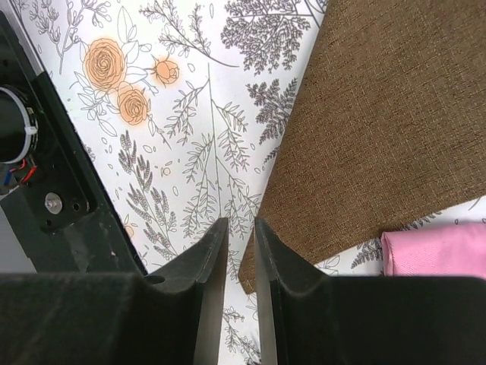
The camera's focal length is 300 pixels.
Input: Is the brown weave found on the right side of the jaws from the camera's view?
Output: Yes
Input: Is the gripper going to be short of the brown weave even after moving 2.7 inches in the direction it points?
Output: No
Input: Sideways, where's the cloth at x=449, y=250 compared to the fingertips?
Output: 4.7 inches to the right
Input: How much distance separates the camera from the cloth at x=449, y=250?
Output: ~6.6 inches
